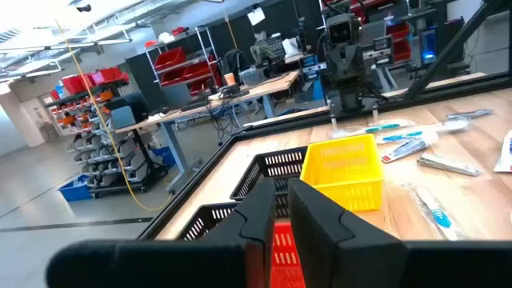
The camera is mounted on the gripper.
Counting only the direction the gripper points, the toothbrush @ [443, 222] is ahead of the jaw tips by 15.2 cm.
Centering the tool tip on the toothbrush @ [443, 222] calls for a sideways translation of 20.3 cm right.
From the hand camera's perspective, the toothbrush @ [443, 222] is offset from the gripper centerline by 12.8 cm down.
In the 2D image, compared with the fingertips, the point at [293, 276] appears lower.
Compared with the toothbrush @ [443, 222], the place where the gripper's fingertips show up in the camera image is higher.
